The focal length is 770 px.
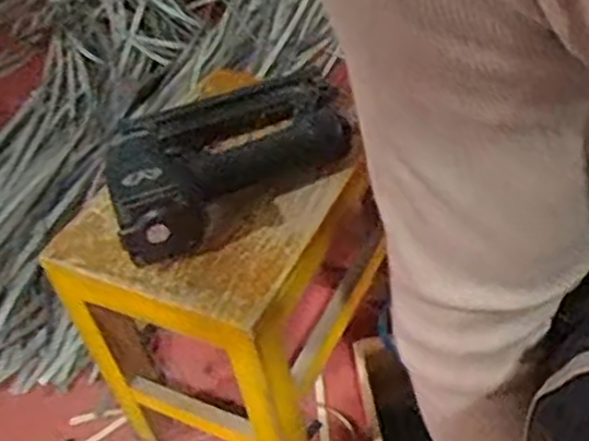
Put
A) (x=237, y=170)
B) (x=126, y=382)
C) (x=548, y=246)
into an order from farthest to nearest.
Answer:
(x=126, y=382) > (x=237, y=170) > (x=548, y=246)

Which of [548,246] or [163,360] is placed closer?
[548,246]

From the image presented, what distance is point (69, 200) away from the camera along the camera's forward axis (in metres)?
1.072

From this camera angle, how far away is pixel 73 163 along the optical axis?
110.2 centimetres

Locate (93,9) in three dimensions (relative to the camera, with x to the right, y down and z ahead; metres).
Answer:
(-0.333, -0.350, 1.282)

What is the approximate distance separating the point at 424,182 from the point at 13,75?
117.4cm

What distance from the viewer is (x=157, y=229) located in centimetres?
57.2

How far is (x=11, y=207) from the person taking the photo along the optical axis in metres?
1.077

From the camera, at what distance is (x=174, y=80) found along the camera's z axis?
1.209 meters

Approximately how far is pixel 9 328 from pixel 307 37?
705mm

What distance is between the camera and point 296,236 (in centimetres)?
59.9

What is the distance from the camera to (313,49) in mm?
1323

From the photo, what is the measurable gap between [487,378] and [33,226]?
82.1cm

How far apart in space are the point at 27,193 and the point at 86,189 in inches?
3.36

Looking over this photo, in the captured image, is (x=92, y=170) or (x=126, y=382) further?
(x=92, y=170)

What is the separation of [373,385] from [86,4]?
2.875ft

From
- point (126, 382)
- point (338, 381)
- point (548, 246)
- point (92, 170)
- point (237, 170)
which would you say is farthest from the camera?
point (92, 170)

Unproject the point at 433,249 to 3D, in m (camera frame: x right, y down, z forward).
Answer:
(0.057, 0.012, 0.313)

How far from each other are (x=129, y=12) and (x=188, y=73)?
165 mm

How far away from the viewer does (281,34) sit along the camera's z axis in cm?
131.0

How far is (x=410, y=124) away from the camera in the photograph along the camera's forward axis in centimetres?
26.4

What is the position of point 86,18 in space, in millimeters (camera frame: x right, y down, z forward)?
(-342, -334, 1273)

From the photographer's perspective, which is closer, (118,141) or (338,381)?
(118,141)
